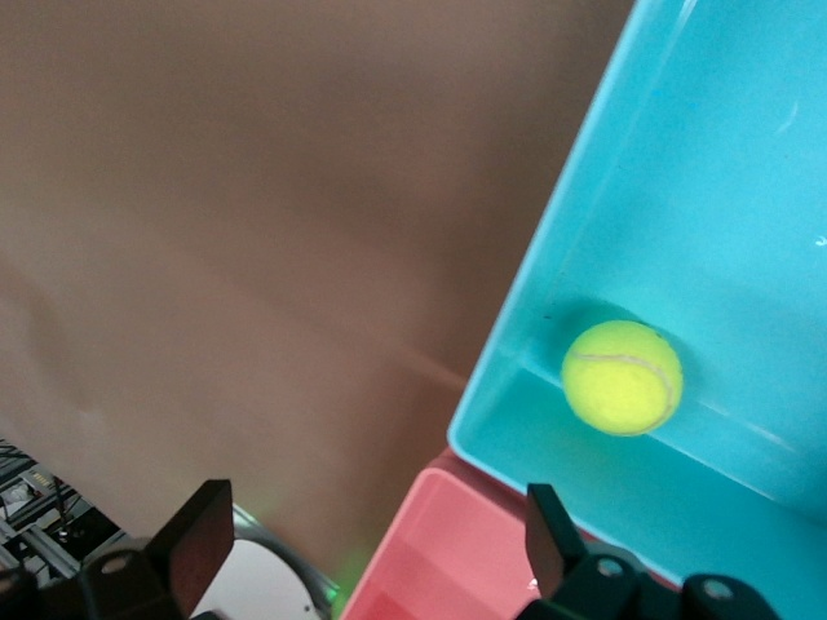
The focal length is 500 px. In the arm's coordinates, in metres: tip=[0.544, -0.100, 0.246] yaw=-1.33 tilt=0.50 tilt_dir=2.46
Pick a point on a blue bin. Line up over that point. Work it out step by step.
Blue bin: at (685, 222)
Where the gripper would land: (484, 341)
Error right in the picture: about 0.094 m
Error up in the picture: about 0.050 m
Picture right, in the arm's axes = (cos(yaw), sin(yaw)) = (cos(-1.33), sin(-1.33)) = (0.238, -0.971)
Picture up, in the arm's axes = (-sin(yaw), cos(yaw)) = (0.971, 0.238)
Move = error right * picture right + error up * picture up = 0.094 * (0.238, -0.971) + 0.050 * (0.971, 0.238) = (0.071, -0.079) m
New position = tip + move = (0.544, -0.100) + (0.071, -0.079) = (0.615, -0.179) m
Distance to move = sqrt(0.071^2 + (-0.079)^2) = 0.106 m
Lined up already (within 0.02 m)? 0.106 >= 0.02, so no
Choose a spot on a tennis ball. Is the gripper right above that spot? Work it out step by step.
Tennis ball: at (622, 368)
Where the gripper would land: (484, 341)
Error right in the picture: about 0.071 m
Error up in the picture: about -0.032 m
Picture right, in the arm's axes = (cos(yaw), sin(yaw)) = (cos(-1.33), sin(-1.33)) = (0.238, -0.971)
Picture up, in the arm's axes = (-sin(yaw), cos(yaw)) = (0.971, 0.238)
Move = error right * picture right + error up * picture up = 0.071 * (0.238, -0.971) + (-0.032) * (0.971, 0.238) = (-0.014, -0.077) m
New position = tip + move = (0.544, -0.100) + (-0.014, -0.077) = (0.530, -0.177) m
Distance to move = sqrt((-0.014)^2 + (-0.077)^2) = 0.078 m
Lined up (within 0.02 m)? 0.078 >= 0.02, so no
